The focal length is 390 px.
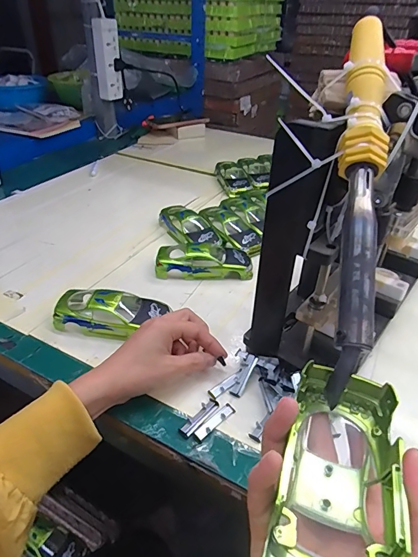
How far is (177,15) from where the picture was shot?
1306 millimetres

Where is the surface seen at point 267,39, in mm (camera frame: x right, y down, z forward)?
(217, -892, 1441)

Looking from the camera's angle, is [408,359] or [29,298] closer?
[408,359]

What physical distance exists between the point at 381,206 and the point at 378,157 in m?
0.067

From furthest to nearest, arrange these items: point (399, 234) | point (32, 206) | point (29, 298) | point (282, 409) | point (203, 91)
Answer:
point (203, 91) → point (32, 206) → point (29, 298) → point (399, 234) → point (282, 409)

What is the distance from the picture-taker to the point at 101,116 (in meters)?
0.953

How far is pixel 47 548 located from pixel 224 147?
96.2cm

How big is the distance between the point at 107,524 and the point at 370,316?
0.616 meters

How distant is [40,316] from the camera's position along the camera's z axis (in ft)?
1.472

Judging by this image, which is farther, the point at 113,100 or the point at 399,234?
the point at 113,100

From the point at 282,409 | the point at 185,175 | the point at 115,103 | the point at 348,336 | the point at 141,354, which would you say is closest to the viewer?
the point at 282,409

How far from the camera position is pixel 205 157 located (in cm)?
105.0

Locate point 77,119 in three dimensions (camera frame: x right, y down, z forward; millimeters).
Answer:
(-323, -391, 945)

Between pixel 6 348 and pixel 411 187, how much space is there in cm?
44.8

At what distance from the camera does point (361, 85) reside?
0.840 ft

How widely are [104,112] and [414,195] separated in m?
0.802

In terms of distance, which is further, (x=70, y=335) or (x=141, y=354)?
(x=70, y=335)

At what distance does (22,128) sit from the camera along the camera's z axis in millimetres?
883

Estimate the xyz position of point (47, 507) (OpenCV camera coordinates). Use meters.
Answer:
(-0.265, 0.376, 0.632)

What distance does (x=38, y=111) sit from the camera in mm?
915

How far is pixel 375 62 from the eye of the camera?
26.0 cm

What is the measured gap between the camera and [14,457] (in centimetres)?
27.9

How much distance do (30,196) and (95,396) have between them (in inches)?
20.80
